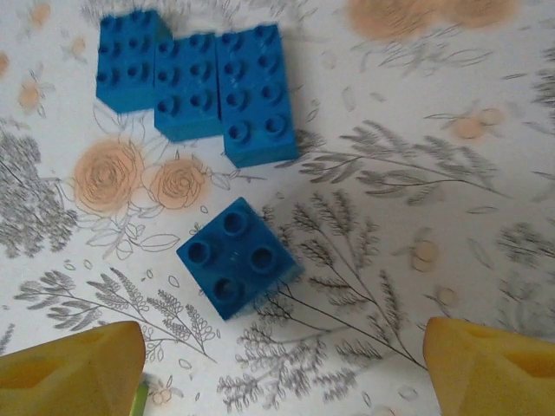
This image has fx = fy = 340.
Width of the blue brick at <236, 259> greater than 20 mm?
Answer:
yes
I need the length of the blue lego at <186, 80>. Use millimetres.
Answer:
50 mm
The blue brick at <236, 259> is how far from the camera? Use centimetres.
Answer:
11.7 cm
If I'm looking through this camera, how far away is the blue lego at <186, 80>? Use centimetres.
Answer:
16.0 cm
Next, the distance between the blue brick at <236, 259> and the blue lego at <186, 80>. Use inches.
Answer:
3.7 in
